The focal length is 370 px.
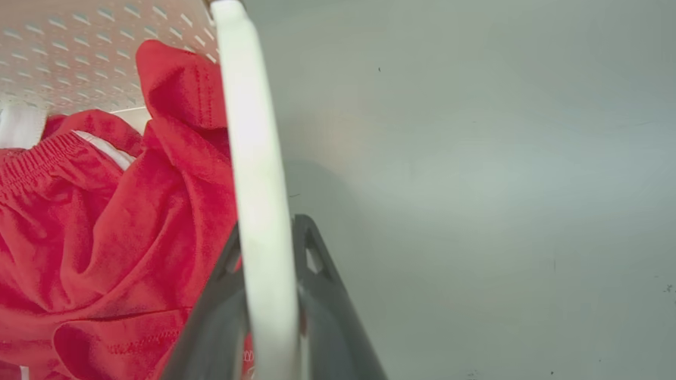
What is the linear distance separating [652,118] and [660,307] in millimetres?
101

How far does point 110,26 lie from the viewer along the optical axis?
163 mm

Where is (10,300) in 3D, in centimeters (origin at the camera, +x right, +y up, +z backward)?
(-17.7, -6.0, -17.6)

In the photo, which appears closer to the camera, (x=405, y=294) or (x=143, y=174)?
(x=143, y=174)

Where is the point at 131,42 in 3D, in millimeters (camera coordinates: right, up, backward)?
(-99, 71, -173)

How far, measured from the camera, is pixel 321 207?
232 millimetres

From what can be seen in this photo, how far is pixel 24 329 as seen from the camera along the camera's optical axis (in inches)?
6.89

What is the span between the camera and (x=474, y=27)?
232 mm

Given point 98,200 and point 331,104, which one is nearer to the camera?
point 98,200

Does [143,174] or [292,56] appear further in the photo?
[292,56]

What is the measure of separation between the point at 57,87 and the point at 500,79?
253 millimetres

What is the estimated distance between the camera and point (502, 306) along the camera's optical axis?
8.56 inches

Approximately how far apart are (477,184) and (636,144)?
3.28 inches

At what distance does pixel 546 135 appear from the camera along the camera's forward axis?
0.224 m

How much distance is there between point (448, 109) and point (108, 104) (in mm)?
202

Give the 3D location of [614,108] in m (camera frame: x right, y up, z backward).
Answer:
(0.148, 0.043, -0.221)

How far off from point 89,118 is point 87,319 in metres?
0.117

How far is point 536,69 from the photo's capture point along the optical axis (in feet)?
0.745

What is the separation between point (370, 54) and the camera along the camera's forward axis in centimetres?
23.7

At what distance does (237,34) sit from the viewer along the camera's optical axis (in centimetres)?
9.1

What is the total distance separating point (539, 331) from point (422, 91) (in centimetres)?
15.0
